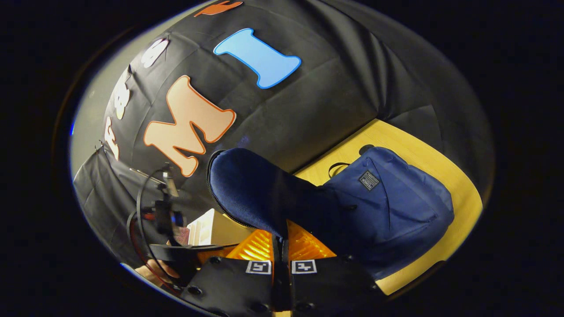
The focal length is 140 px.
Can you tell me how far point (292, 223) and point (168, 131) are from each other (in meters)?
0.57

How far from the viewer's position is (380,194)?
0.701ft

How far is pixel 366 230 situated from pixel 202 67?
65.2cm

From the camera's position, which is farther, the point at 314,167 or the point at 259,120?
the point at 314,167

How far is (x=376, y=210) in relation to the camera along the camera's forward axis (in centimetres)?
20.0

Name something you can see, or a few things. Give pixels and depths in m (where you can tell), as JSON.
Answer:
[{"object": "yellow table", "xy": [458, 185]}, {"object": "blue schoolbag", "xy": [396, 207], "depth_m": 0.173}]

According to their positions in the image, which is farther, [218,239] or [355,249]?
[218,239]

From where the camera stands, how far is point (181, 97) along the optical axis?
1.172 feet

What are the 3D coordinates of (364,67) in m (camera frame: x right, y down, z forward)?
(0.285, -0.372, 0.317)

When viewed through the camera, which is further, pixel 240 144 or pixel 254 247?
pixel 240 144

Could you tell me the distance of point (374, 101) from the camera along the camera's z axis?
1.334ft

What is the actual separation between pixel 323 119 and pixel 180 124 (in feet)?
1.67

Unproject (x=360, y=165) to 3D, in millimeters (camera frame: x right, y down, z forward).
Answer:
(182, 9, 292)

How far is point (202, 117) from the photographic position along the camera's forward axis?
0.40 m

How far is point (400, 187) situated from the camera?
0.618ft

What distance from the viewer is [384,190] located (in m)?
0.21

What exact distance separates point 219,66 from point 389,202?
591 mm

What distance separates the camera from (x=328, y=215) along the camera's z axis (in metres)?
0.23
